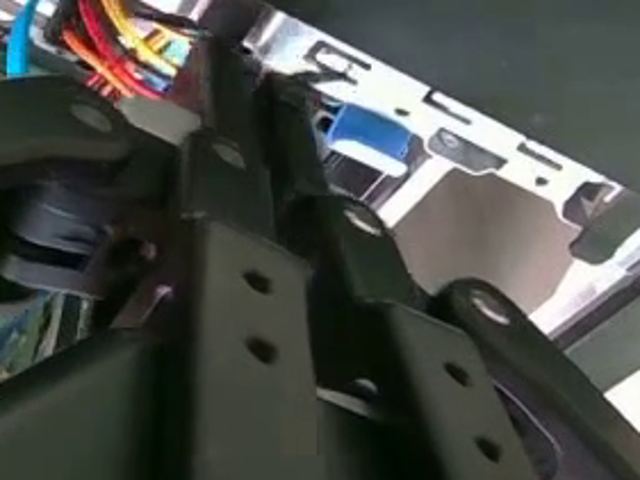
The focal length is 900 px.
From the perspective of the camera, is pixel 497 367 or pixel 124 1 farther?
pixel 124 1

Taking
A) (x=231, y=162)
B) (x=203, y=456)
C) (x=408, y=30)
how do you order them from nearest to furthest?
(x=203, y=456), (x=231, y=162), (x=408, y=30)

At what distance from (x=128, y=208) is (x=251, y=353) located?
1.47 inches

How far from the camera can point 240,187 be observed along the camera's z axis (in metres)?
0.118

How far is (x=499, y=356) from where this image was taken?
11.7cm

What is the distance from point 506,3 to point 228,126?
0.170 feet

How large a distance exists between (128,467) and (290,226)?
0.062 m

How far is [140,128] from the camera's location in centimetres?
12.3

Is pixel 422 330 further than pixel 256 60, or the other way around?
pixel 256 60

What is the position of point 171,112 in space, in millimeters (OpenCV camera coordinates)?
(-22, -19, 134)

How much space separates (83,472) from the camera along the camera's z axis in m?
0.070

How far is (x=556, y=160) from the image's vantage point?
184 millimetres

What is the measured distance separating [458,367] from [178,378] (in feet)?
0.114

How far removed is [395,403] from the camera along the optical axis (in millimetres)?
96

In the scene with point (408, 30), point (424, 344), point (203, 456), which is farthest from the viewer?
point (408, 30)

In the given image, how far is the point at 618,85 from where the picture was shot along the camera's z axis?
164mm

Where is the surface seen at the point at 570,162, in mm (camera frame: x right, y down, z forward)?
(47, -15, 183)

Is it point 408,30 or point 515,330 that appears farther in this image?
point 408,30

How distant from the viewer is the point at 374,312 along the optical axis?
0.107 m

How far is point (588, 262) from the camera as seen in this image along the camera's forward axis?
202mm

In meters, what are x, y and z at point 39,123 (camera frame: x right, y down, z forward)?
(-0.033, -0.013, 0.101)

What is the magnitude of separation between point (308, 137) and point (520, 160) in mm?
63

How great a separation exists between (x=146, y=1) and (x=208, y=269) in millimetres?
81
